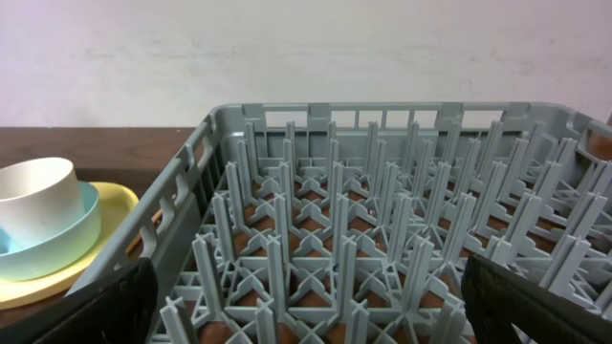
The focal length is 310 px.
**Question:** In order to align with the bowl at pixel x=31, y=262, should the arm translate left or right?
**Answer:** Left for the bowl at pixel x=31, y=262.

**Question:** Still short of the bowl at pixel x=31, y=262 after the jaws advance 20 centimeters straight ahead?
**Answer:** No

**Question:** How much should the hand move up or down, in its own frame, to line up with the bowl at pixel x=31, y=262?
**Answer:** It's 12.1 centimeters down in the gripper's frame.

